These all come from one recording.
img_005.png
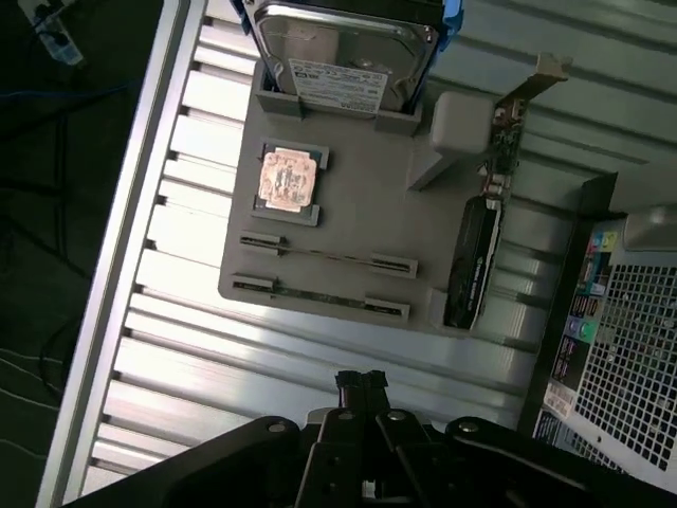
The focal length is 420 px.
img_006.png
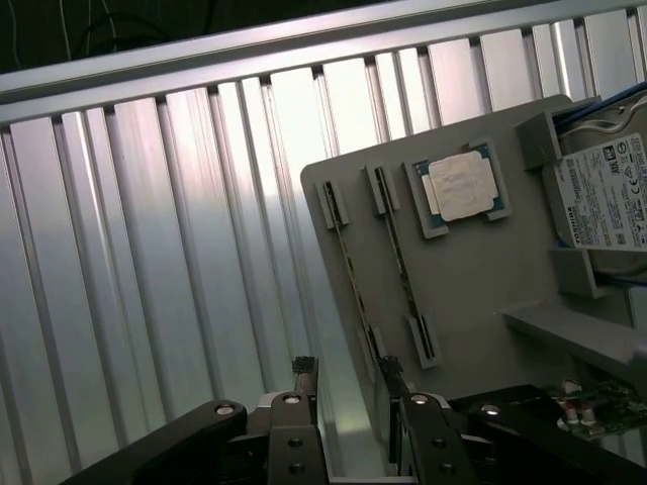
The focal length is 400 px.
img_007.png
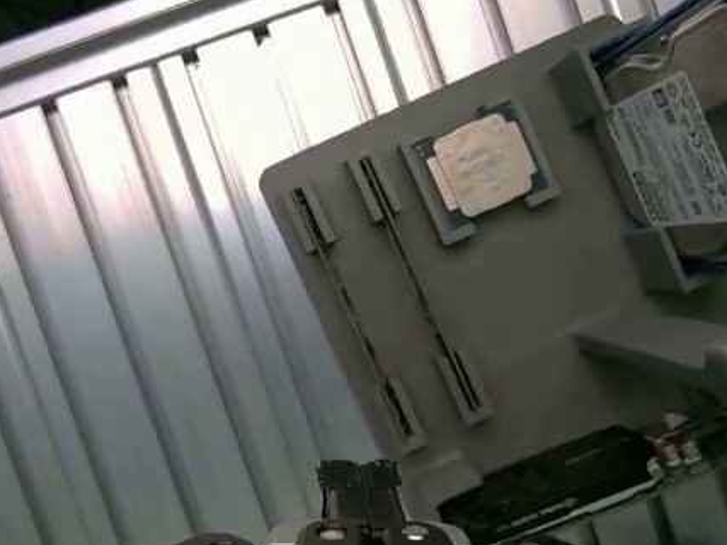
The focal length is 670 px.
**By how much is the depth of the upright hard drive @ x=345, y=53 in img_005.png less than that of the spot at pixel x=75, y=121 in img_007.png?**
11.3 centimeters

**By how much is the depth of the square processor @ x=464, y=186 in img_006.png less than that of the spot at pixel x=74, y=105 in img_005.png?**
86.9 centimeters

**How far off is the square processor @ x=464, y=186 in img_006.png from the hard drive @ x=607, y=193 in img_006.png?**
about 8.3 centimeters

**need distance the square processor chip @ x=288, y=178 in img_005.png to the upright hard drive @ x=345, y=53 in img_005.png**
about 12.2 centimeters

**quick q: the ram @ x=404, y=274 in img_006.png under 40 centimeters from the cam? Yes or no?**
yes

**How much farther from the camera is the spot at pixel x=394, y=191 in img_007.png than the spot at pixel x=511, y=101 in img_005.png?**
5.2 centimeters

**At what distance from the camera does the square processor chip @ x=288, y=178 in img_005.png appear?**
about 33.6 centimeters

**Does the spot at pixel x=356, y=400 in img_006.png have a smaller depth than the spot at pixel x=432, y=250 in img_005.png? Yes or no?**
yes

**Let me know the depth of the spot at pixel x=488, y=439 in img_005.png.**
about 9.6 centimeters

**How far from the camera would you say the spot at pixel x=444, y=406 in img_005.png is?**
about 35.8 centimeters

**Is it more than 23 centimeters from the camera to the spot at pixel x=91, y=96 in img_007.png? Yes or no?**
yes

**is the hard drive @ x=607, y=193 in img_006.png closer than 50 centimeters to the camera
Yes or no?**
yes

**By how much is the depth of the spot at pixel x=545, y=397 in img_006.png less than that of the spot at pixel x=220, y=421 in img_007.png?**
10.9 centimeters

